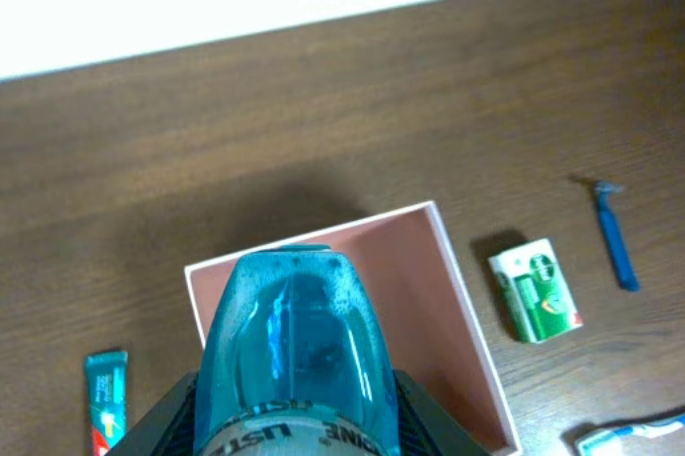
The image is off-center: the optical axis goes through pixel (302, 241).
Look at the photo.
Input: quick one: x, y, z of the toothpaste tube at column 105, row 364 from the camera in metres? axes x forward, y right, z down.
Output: 0.353, -0.160, 0.101
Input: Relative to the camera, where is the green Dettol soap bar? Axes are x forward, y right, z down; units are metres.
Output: 0.403, 0.211, 0.025
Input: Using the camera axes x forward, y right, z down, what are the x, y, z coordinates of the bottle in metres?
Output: 0.073, -0.001, 0.024
